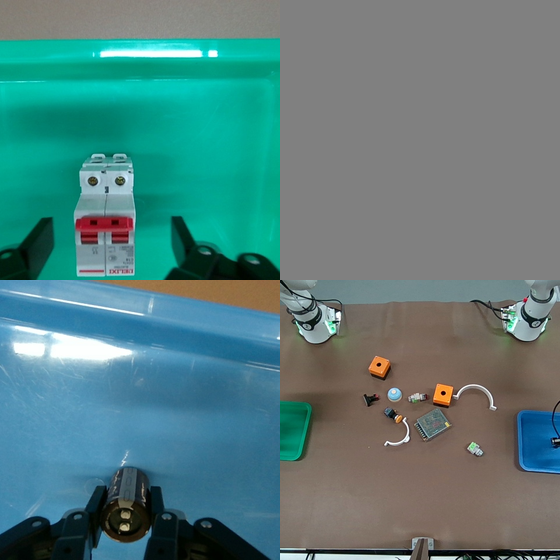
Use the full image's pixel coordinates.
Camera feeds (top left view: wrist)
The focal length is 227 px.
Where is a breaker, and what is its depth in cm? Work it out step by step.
Position in the image: (105, 224)
Opposite edges: (74, 215), (135, 215)
Apparent size = 135 - 74 = 61 px
Actual size ≈ 3.6 cm
Distance = focal length × actual size / apparent size = 227 × 3.6 / 61 = 13.4 cm
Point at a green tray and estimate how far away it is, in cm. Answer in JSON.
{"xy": [126, 49], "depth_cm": 14.1}
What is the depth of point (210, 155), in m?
0.190
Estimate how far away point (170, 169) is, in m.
0.192
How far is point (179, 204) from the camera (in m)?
0.199
